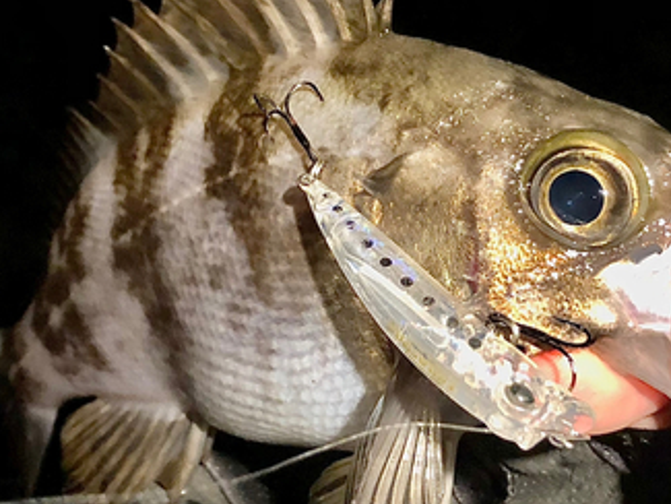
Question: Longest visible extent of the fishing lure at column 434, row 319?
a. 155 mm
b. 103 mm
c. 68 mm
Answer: c

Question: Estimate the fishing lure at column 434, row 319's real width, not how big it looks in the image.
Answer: 11 mm.

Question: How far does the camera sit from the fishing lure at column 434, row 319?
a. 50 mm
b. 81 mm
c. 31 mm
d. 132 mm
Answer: d

